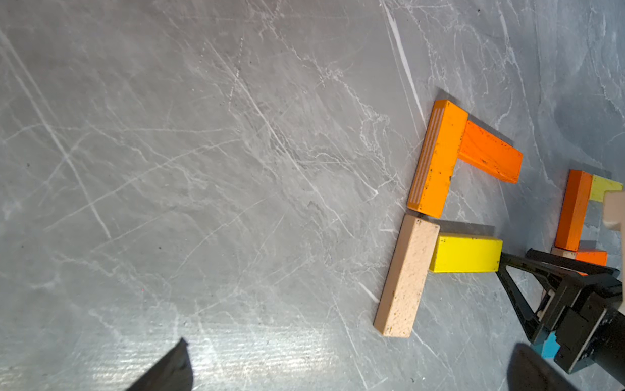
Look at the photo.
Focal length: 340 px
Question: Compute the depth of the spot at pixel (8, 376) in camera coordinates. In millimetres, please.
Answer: It's roughly 181 millimetres from the lens.

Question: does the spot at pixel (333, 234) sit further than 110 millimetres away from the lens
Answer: Yes

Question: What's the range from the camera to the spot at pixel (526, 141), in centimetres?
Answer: About 32.9 centimetres from the camera.

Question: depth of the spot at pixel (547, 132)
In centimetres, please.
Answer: It's about 34.3 centimetres away.

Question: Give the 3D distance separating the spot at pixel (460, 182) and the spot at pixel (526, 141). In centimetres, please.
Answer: It's about 10.6 centimetres.

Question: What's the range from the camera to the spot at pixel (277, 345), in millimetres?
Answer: Looks like 240 millimetres.

